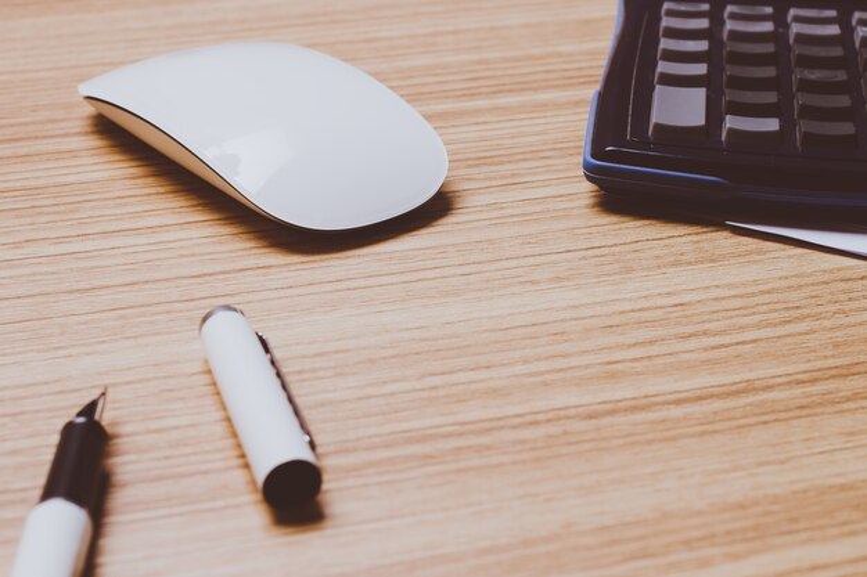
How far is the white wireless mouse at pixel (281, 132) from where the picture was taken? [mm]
Looks like 390mm.
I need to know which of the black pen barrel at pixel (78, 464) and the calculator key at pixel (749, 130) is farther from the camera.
Looks like the calculator key.
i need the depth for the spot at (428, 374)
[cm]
34.9cm.
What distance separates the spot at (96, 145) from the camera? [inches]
It's 17.1in away.
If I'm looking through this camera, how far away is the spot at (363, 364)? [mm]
352mm from the camera.
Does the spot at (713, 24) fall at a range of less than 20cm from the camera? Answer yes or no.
No.
